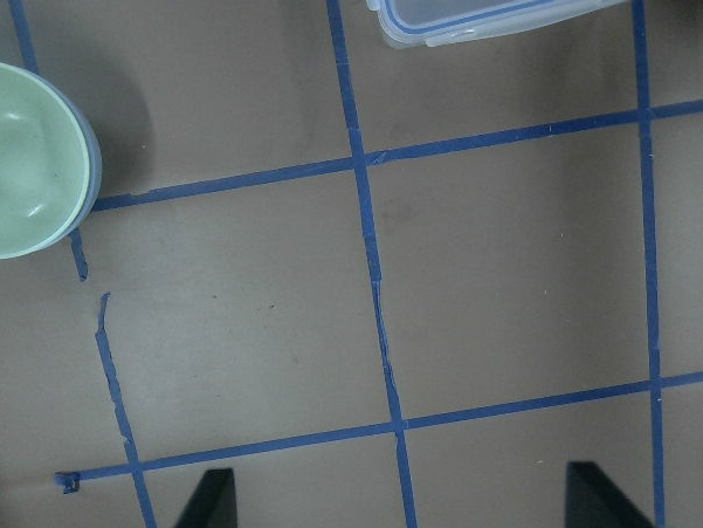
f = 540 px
how far to the green bowl located at (35, 155) from the fingertips
Measure in inches. Answer: Approximately 16.4 in.
